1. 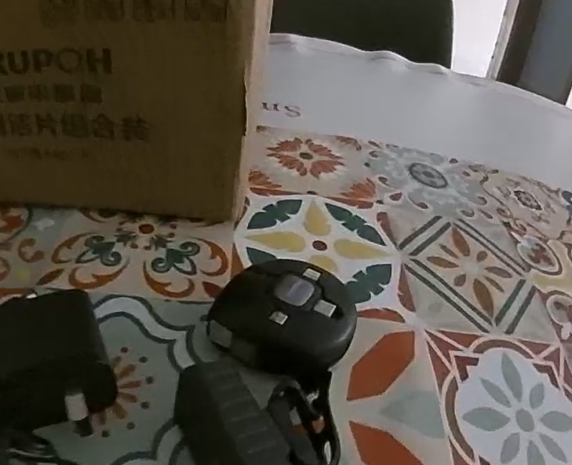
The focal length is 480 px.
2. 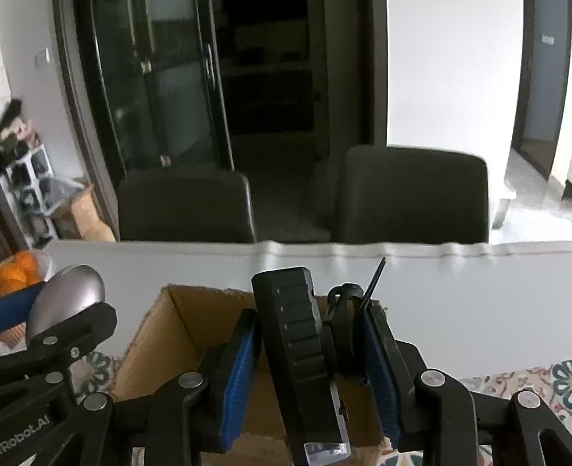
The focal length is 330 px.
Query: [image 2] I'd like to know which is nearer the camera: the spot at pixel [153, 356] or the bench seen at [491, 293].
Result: spot at pixel [153, 356]
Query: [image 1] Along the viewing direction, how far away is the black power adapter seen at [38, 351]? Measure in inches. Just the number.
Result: 5.7
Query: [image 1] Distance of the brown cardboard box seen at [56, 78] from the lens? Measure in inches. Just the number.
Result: 7.9
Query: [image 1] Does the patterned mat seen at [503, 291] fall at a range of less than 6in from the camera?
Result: No
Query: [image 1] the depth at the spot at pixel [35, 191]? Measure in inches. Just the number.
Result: 9.5
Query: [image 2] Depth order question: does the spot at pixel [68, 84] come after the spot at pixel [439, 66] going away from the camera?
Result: Yes
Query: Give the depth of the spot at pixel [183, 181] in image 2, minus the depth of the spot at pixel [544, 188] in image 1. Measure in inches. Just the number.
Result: 12.3
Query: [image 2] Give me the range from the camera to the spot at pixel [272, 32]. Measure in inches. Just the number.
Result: 99.1
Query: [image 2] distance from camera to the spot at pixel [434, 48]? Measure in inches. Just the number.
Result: 41.1
